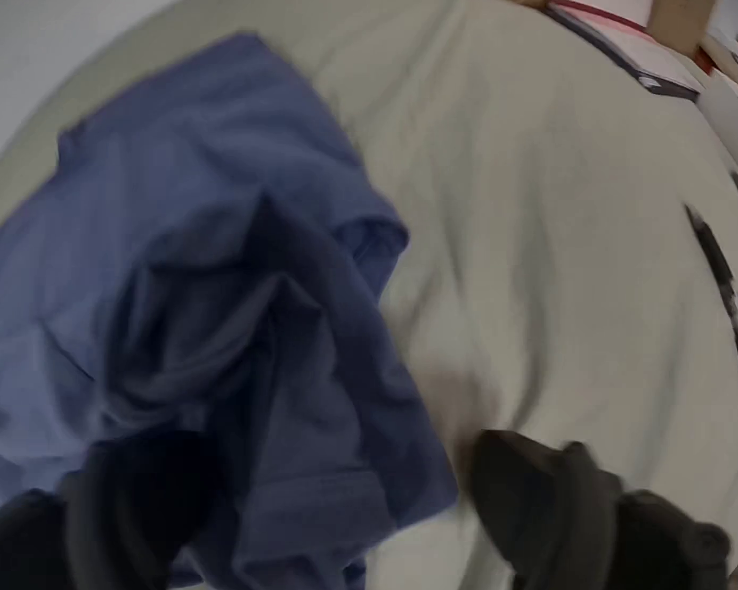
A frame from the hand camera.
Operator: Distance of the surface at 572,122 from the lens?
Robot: 0.123 metres
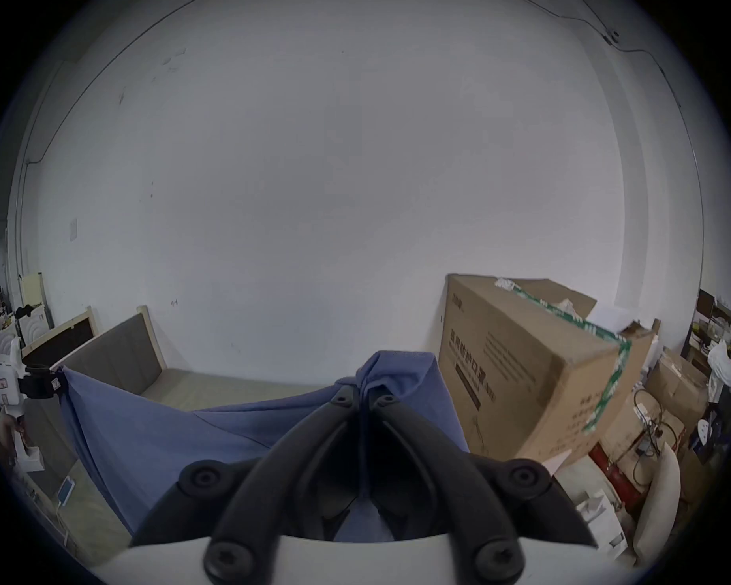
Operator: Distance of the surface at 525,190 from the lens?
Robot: 0.731 metres
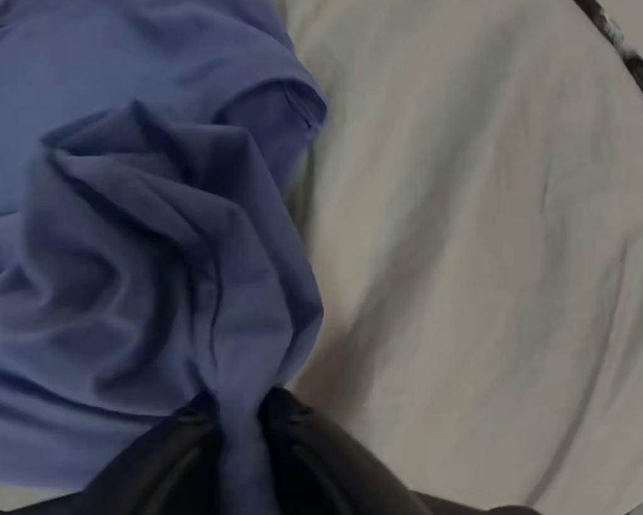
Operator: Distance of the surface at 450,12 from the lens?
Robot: 0.154 metres
